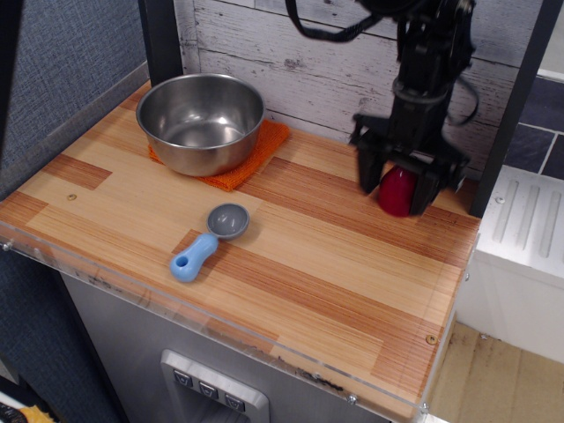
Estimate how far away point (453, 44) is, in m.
0.355
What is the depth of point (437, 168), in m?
0.424
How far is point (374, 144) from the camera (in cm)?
45.2
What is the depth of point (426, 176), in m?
0.425
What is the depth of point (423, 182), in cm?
43.0
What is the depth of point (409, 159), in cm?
43.9
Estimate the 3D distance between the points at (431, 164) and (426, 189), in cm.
2.1
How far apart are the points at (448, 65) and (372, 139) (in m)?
0.098
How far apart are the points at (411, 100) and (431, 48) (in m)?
0.038
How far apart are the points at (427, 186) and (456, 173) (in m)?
0.024
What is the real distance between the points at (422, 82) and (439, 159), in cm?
7.2
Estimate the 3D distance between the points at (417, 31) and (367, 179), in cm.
13.0
